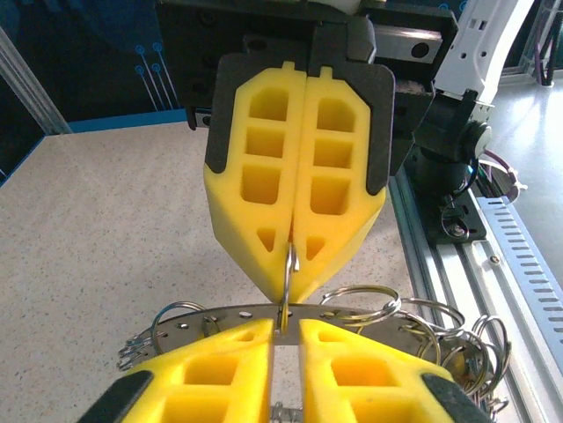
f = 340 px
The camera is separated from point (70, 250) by 50.3cm.
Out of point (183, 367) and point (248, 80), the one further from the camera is point (248, 80).
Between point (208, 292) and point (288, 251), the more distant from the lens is point (208, 292).
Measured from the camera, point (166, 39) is 11.7cm away.
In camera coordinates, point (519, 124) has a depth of 55.2cm.
